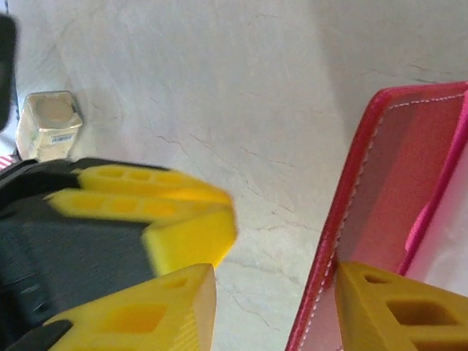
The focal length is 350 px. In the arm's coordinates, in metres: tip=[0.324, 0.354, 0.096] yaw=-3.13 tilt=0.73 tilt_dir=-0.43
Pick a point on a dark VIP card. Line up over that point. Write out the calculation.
Dark VIP card: at (1, 27)
Where the gripper would land: (390, 202)
Error right in the image ~ -0.098 m
Error up in the image ~ 0.073 m
Image right, in the arm's axes = (cos(yaw), sin(yaw)) = (cos(-3.13), sin(-3.13)) = (-1.000, -0.012)
Image up, in the arm's axes = (-sin(yaw), cos(yaw)) = (0.012, -1.000)
Move = error right * image right + error up * image up = -0.098 * (-1.000, -0.012) + 0.073 * (0.012, -1.000) = (0.099, -0.072) m
Goal = tip + move = (0.324, 0.354) + (0.099, -0.072) = (0.423, 0.282) m
Length of the move = sqrt(0.099**2 + (-0.072)**2) = 0.122 m
Lined up before moving (within 0.02 m)? 0.122 >= 0.02, so no
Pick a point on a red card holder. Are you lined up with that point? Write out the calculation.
Red card holder: at (412, 132)
Where the gripper would land: (390, 202)
Error right in the image ~ 0.023 m
Error up in the image ~ 0.038 m
Image right, in the arm's axes = (cos(yaw), sin(yaw)) = (cos(-3.13), sin(-3.13)) = (-1.000, -0.012)
Image up, in the arm's axes = (-sin(yaw), cos(yaw)) = (0.012, -1.000)
Move = error right * image right + error up * image up = 0.023 * (-1.000, -0.012) + 0.038 * (0.012, -1.000) = (-0.023, -0.038) m
Goal = tip + move = (0.324, 0.354) + (-0.023, -0.038) = (0.301, 0.316) m
Length of the move = sqrt((-0.023)**2 + (-0.038)**2) = 0.044 m
Lined up (within 0.02 m)? 0.044 >= 0.02, so no
